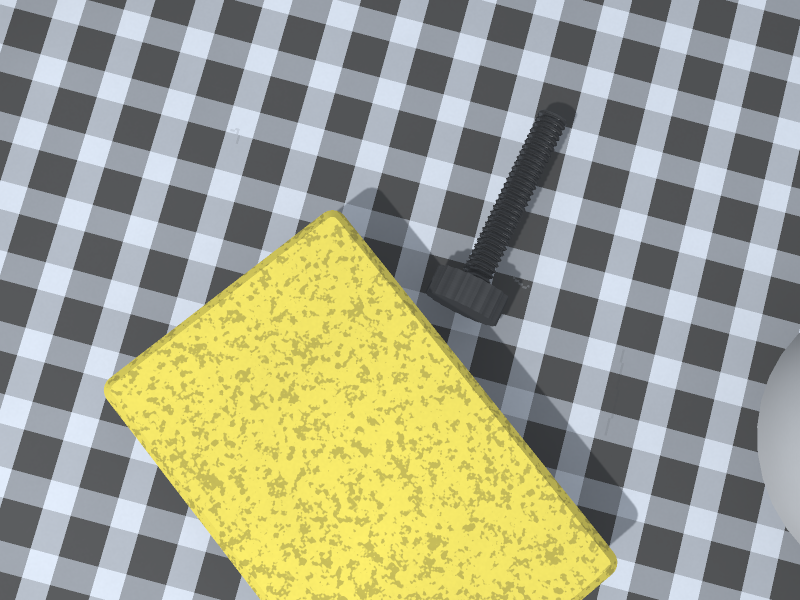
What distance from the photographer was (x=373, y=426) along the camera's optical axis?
253 millimetres

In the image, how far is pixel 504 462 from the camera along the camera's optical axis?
0.828ft

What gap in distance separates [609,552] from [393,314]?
0.073 meters

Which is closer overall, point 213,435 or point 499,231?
point 213,435

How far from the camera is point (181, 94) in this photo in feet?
0.945

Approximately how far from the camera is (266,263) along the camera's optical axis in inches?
10.12

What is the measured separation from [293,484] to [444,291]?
0.058m

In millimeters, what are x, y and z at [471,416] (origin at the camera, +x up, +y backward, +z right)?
(-27, -254, 16)

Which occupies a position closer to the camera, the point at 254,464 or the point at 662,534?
the point at 254,464

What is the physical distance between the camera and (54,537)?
0.274 metres

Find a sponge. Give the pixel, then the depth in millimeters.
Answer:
(349, 442), 252 millimeters

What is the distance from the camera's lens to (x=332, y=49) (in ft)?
0.953

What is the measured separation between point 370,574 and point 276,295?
2.61 inches

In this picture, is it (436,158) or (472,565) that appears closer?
(472,565)

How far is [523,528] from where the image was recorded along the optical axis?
25.1 cm

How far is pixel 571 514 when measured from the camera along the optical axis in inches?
9.90

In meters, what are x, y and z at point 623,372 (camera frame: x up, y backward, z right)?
(-0.018, -0.282, 0.057)

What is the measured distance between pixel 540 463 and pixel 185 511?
8.9 centimetres
